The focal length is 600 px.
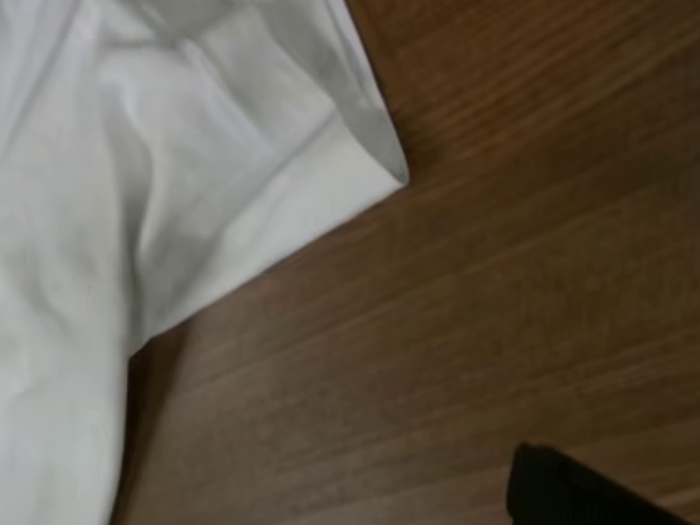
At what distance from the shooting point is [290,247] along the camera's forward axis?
0.711 feet

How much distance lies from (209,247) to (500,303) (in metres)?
0.104

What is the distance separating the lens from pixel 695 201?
0.623ft

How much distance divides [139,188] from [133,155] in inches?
0.48

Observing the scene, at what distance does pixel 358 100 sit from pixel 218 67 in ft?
0.157

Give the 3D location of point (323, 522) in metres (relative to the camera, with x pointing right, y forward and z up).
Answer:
(-0.011, 0.237, -0.102)

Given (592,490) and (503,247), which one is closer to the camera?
(592,490)

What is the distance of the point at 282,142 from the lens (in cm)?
19.3

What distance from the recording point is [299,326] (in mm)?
222

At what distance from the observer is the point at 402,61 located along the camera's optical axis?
0.196 m

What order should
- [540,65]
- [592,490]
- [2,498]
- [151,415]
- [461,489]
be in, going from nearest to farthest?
[592,490]
[540,65]
[461,489]
[151,415]
[2,498]

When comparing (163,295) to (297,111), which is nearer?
(297,111)

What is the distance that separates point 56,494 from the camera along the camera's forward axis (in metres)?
0.263

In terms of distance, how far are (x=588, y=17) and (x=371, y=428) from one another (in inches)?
5.96

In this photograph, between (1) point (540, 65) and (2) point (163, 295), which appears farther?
(2) point (163, 295)

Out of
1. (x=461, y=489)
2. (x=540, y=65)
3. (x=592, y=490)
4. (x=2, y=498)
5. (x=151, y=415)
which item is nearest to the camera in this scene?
(x=592, y=490)

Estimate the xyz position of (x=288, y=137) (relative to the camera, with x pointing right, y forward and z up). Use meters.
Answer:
(-0.020, 0.193, 0.041)

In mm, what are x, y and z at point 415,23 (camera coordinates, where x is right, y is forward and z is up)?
(20, 193, 76)

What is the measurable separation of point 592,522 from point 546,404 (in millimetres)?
135

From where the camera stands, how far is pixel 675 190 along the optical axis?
7.49 inches

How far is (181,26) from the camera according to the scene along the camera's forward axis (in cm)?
19.5

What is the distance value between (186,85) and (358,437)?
0.459ft

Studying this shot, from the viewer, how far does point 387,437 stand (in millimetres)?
224
